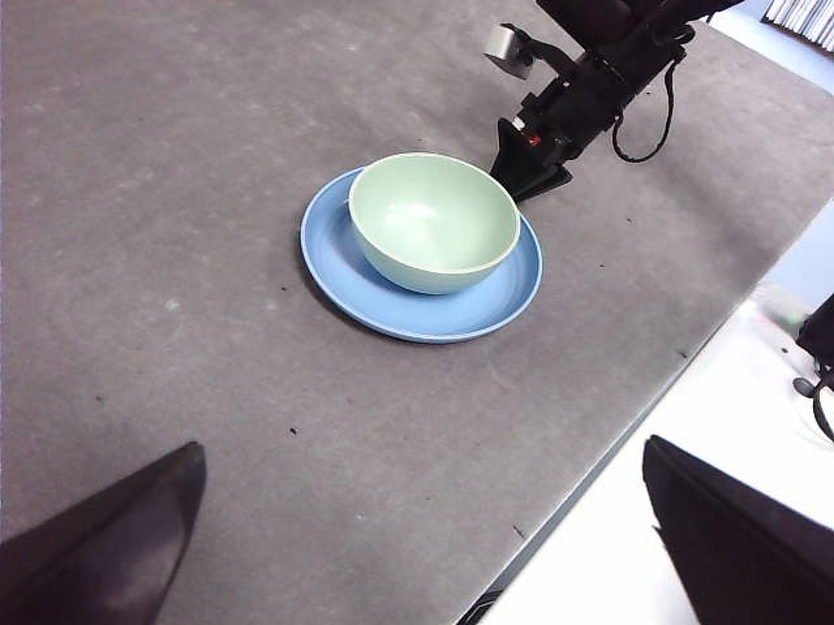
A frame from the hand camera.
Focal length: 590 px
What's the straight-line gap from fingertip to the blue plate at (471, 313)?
about 34.7 cm
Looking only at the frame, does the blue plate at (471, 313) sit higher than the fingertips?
yes
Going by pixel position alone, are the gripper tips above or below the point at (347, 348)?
below
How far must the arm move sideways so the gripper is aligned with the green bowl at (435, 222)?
right 0.7 cm
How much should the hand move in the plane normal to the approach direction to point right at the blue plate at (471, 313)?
right 3.4 cm and down 9.2 cm
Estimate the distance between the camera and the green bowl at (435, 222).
about 52.0 cm
